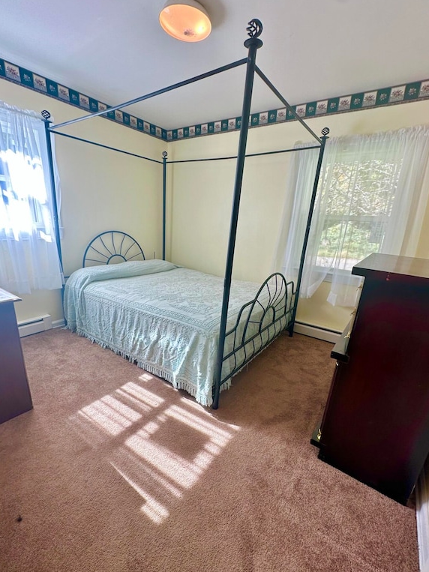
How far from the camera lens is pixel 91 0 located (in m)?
1.63

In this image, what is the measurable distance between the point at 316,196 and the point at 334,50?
3.63 feet

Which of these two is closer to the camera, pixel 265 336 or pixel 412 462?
pixel 412 462

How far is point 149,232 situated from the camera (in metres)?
3.78

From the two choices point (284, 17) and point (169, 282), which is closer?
point (284, 17)

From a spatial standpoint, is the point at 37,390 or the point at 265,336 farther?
the point at 265,336

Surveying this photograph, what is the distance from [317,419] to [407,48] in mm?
2650

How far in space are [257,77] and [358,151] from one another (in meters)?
1.14

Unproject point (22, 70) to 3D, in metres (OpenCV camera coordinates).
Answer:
(-1.67, -1.87, 2.33)

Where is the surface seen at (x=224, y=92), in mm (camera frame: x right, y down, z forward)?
(100, -1894, 2589)

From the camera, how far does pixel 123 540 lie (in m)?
0.97

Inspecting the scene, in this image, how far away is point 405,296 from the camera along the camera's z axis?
41.1 inches

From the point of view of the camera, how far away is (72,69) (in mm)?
2372

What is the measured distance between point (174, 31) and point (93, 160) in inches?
65.1

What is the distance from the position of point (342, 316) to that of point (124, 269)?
2505 millimetres

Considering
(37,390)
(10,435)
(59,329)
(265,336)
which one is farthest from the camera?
(59,329)

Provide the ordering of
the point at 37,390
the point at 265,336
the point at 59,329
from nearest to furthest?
the point at 37,390 → the point at 265,336 → the point at 59,329

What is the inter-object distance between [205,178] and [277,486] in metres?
3.37

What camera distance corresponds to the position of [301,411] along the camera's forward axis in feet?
5.72

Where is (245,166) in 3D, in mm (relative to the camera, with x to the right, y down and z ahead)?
(378, -1433, 3139)

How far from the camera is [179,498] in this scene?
3.77ft

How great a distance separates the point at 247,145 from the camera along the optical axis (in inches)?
124

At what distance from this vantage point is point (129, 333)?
7.03 ft
